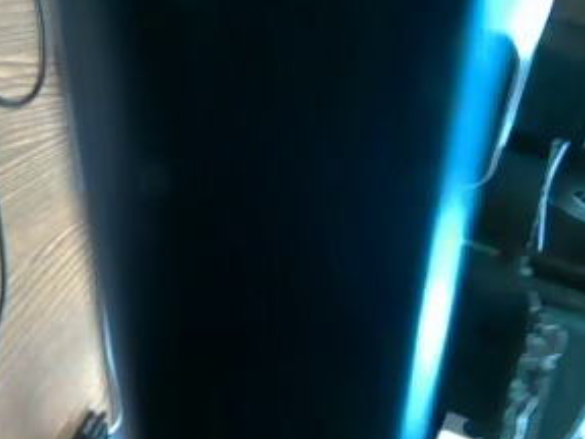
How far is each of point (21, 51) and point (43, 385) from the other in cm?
28.9

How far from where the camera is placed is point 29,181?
551 millimetres

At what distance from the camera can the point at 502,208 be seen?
16.2 cm

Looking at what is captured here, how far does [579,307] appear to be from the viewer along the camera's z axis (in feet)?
0.502

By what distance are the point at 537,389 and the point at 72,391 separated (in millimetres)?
585

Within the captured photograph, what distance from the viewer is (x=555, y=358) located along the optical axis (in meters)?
0.142

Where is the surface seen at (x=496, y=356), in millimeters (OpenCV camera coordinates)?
(48, 33, 159)

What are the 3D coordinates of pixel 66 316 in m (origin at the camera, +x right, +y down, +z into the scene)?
(-0.221, 0.094, 0.627)

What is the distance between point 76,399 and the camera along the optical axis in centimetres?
64.8

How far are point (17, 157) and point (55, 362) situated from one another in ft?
0.645

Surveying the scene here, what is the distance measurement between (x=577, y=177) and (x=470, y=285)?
0.088 meters

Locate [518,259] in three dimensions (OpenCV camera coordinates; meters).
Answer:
(0.053, 0.010, 0.160)

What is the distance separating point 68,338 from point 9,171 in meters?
0.190

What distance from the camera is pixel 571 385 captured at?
0.445 feet

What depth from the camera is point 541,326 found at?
150 millimetres

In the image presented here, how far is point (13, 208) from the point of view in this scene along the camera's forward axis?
0.521 metres

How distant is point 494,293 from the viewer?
0.153m
